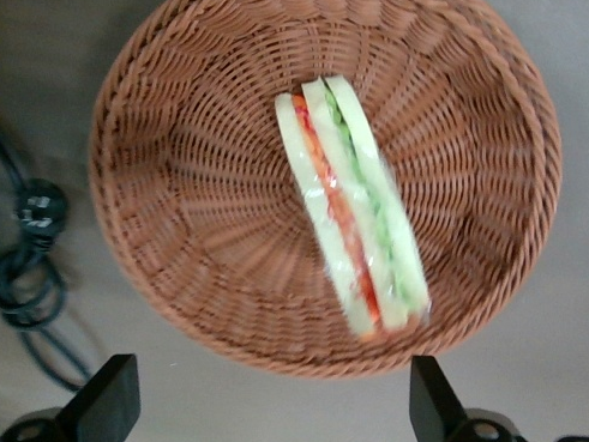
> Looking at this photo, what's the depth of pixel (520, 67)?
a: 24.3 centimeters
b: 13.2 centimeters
a
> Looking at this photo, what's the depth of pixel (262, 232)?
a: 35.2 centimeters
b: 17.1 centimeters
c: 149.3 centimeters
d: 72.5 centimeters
a
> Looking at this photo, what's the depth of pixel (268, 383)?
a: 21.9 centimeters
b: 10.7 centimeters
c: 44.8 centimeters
c
